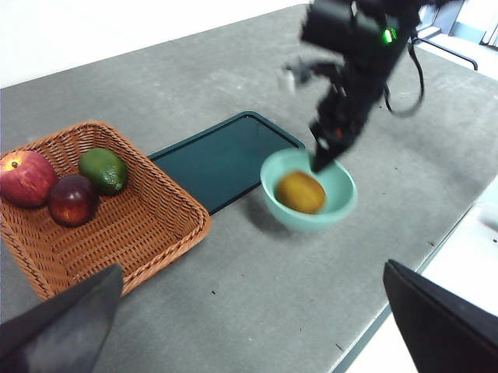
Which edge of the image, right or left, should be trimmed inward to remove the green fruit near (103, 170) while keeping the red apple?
right
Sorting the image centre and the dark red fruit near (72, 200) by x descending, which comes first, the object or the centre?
the centre
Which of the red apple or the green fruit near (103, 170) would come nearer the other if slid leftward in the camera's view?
the green fruit
